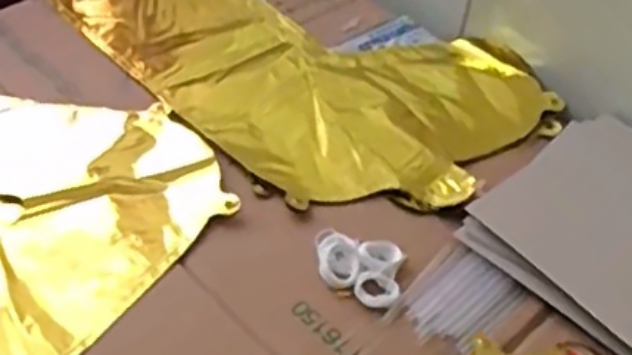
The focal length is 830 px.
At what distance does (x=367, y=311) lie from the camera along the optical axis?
508 mm

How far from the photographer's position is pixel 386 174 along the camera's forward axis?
23.42 inches

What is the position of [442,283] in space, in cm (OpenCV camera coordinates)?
(7.9, 6.7, 52.4)

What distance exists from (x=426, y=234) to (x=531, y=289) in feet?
0.245

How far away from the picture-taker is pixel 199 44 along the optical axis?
698mm

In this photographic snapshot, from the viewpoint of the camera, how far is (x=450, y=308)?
1.675 ft

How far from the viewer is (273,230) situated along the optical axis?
21.43 inches

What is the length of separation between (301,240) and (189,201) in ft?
0.255

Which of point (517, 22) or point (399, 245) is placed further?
point (517, 22)

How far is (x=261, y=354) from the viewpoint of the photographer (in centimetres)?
48.0

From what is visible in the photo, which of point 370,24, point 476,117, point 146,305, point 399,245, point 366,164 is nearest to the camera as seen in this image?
point 146,305

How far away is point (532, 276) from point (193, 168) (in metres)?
0.234

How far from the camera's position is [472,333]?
499 mm

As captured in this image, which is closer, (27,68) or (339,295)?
(339,295)

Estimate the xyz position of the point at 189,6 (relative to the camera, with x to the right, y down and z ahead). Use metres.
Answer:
(-0.115, -0.154, 0.754)

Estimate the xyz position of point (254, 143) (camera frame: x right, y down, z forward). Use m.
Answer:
(-0.045, -0.025, 0.604)

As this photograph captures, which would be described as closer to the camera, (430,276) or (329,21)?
(430,276)

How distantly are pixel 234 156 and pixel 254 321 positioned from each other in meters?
0.138

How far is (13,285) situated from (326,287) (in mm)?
189

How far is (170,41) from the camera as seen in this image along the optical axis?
70.2 centimetres

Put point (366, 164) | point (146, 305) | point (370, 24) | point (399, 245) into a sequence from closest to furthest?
point (146, 305) → point (399, 245) → point (366, 164) → point (370, 24)

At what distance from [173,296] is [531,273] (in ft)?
0.751

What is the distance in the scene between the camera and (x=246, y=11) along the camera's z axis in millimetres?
736
